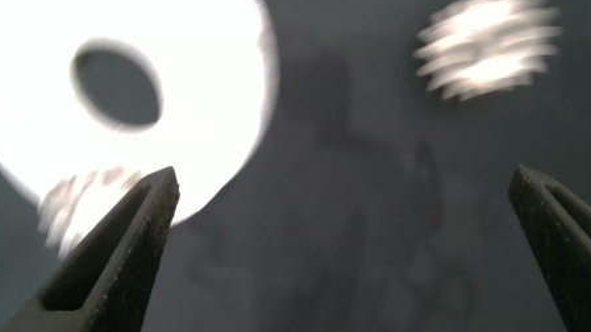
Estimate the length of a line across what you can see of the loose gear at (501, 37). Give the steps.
True span ≈ 6.4 cm
Opposite edges: (419, 59), (553, 25)
Span in pixels = √((553 − 419)² + (59 − 25)²) = 138 px
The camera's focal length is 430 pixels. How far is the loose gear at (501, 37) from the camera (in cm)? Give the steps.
Distance = focal length × true span ÷ span in pixels = 430 × 6.4 ÷ 138 = 19.9 cm
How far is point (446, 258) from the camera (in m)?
0.234
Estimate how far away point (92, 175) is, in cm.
21.0
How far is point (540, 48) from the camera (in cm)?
20.3
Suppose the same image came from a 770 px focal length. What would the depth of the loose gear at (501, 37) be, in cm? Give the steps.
Distance = focal length × true span ÷ span in pixels = 770 × 6.4 ÷ 138 = 35.7 cm
